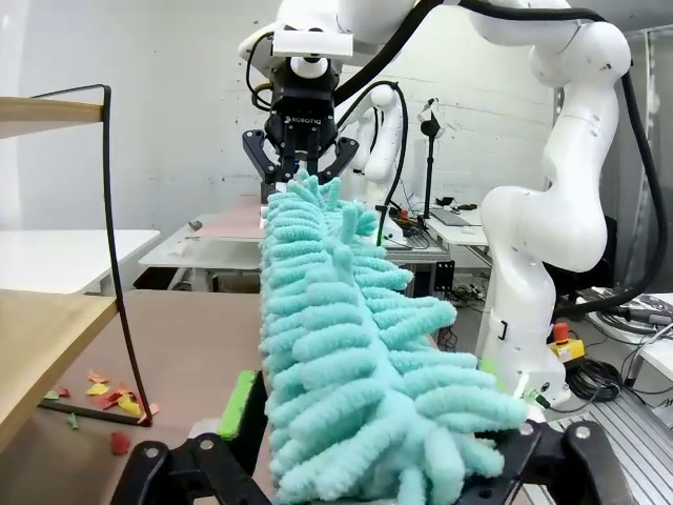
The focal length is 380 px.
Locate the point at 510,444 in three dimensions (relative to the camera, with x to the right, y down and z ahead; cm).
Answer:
(4.3, 4.5, 8.5)

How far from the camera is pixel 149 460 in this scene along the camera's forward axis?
84mm

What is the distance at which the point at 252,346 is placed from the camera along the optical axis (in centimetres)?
55.9

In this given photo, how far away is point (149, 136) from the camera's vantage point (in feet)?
8.755

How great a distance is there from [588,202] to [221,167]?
2.976 m

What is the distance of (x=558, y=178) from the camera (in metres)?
0.497

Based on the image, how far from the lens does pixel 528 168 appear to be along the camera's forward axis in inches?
131.35

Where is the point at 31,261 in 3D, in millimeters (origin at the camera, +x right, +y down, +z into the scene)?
(-934, -32, 859)

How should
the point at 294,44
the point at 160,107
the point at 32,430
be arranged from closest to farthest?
the point at 294,44 → the point at 32,430 → the point at 160,107

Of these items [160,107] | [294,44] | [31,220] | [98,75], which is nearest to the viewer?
[294,44]

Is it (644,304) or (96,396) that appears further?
(644,304)

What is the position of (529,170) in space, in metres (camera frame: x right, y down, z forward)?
(1.819, -0.995, 3.347)

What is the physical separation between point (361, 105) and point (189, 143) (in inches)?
75.55

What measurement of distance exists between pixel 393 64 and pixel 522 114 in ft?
4.387

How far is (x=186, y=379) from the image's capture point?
1.522 feet

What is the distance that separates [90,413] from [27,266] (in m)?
0.776

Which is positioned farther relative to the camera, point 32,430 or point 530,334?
point 530,334

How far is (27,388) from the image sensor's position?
0.172 meters

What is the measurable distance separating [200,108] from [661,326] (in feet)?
10.680

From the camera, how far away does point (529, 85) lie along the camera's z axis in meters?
3.083

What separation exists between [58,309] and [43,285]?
0.632 metres

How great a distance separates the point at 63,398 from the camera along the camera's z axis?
1.253 feet

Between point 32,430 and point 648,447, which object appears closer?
point 32,430
